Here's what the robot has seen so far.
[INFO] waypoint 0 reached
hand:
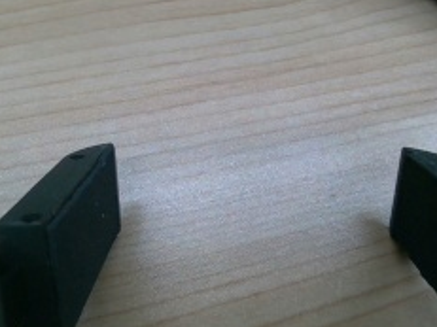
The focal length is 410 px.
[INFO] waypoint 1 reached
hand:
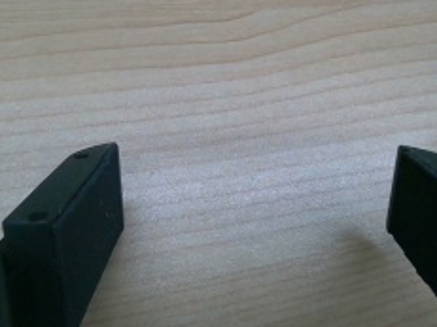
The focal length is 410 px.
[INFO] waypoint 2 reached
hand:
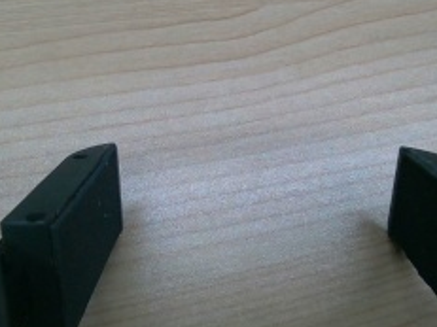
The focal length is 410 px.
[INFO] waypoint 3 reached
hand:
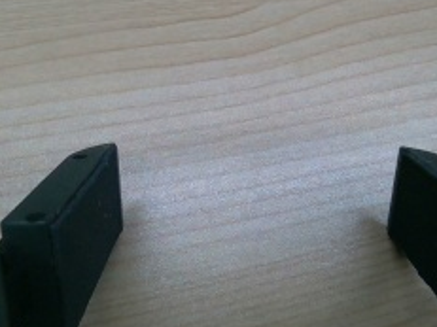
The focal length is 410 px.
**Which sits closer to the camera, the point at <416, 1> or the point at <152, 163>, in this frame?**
The point at <152, 163>.

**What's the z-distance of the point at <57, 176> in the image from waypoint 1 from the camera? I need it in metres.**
About 0.076 m.

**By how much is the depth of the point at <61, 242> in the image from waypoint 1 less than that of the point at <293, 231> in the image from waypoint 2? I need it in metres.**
0.043 m.

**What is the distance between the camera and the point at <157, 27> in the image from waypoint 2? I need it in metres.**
About 0.138 m.

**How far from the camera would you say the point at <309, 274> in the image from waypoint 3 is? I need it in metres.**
About 0.101 m.

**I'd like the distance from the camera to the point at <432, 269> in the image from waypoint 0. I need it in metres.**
About 0.080 m.

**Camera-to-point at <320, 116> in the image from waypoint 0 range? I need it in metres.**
About 0.122 m.

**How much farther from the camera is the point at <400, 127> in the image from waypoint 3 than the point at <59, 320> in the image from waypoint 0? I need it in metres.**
0.055 m.

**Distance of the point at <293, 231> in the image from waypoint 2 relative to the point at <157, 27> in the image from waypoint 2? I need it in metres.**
About 0.082 m.

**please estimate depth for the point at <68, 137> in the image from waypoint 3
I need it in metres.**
About 0.118 m.

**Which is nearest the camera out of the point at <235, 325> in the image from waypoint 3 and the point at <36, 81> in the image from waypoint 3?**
The point at <235, 325> in the image from waypoint 3.

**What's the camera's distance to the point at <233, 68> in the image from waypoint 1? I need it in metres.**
About 0.132 m.

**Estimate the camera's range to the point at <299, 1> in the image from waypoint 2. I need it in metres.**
About 0.146 m.

